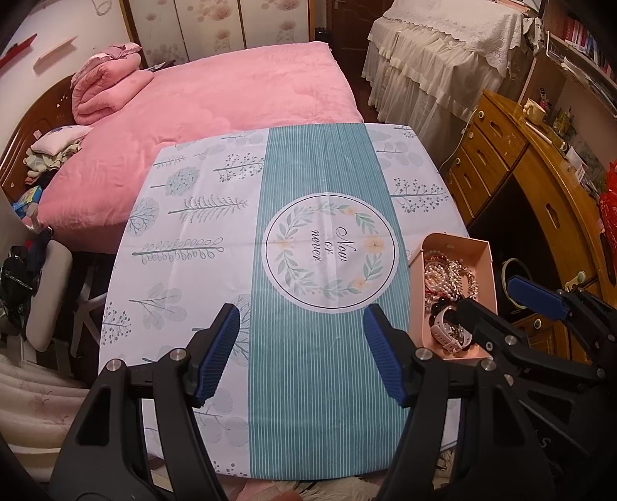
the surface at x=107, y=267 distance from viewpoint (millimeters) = 1022
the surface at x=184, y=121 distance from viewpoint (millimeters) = 818
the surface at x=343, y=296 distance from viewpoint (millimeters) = 312
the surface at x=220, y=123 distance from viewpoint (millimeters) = 772
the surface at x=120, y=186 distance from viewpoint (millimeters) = 654
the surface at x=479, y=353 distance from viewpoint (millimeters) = 245
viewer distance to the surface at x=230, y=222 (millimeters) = 380
